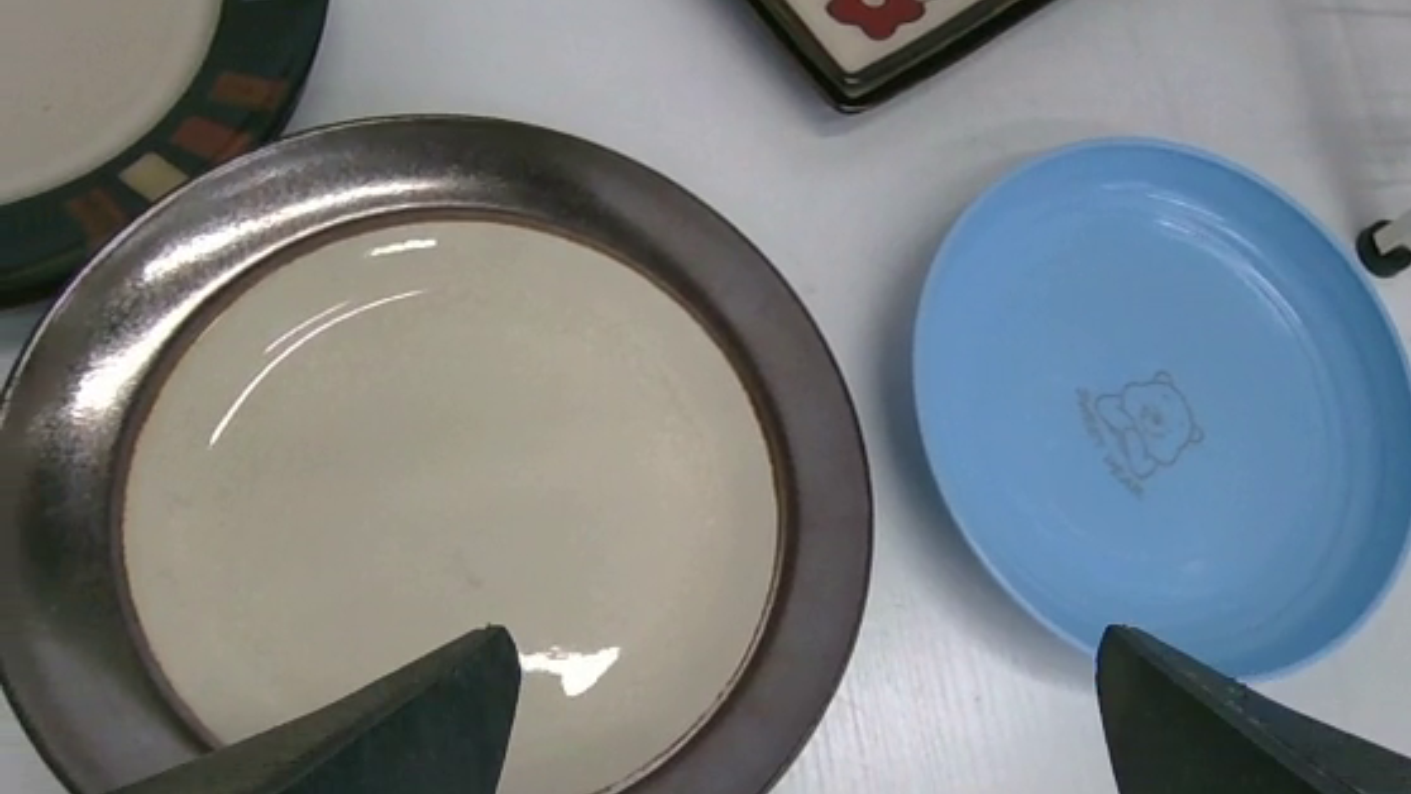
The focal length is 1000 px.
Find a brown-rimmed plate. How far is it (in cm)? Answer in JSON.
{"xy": [418, 380], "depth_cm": 28.4}
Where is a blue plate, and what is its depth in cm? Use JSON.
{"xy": [1166, 395], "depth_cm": 36.7}
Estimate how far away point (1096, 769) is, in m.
0.33
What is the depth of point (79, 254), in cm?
26.0
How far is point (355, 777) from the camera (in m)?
0.10
